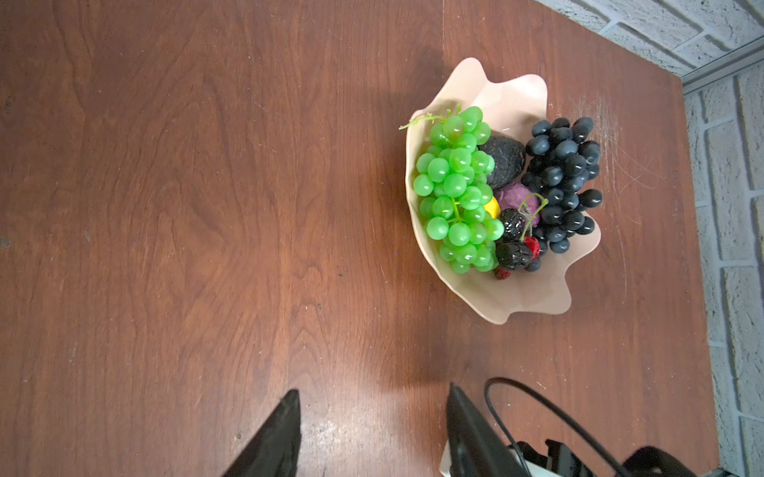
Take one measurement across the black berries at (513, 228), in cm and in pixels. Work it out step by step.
Actual size ≈ 2.9 cm
Endpoints: (513, 241), (514, 209)
Apparent size = √((514 − 513)² + (241 − 209)²) = 32 px
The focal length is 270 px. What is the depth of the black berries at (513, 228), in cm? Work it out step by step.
Distance = focal length × actual size ÷ apparent size = 270 × 2.9 ÷ 32 = 24.5 cm
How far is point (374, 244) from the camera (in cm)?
27.6
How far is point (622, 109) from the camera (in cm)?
46.0
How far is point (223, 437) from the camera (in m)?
0.216
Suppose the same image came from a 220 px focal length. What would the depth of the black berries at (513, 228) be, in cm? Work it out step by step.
Distance = focal length × actual size ÷ apparent size = 220 × 2.9 ÷ 32 = 19.9 cm
